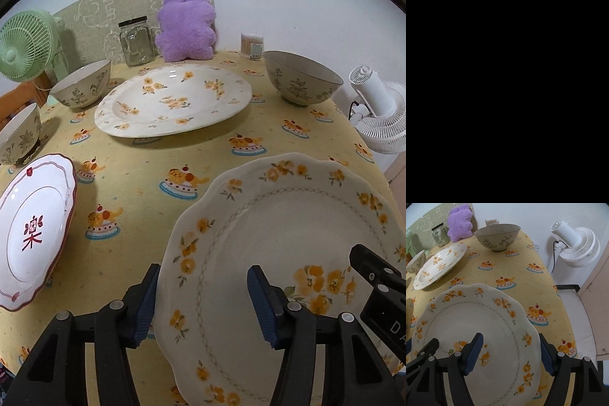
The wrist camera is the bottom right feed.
**whats closer to the camera the point at 528,307 or the white fan at 575,245**
The point at 528,307.

**I'd like to know the distance between the point at 458,307 and the white fan at 575,245. A rough figure will do.**
22 inches.

**Between the point at 528,307 and the point at 493,343, how far is it? A rough figure will do.**
3 inches.

**hey which is further back, the point at 477,380 or the point at 458,307**
The point at 458,307.

**Camera distance of the point at 580,323? A rough figure will do.**
32 inches.

**If I'm looking through this camera, how far away is the point at 506,366? A rough figure will do.**
4 inches.

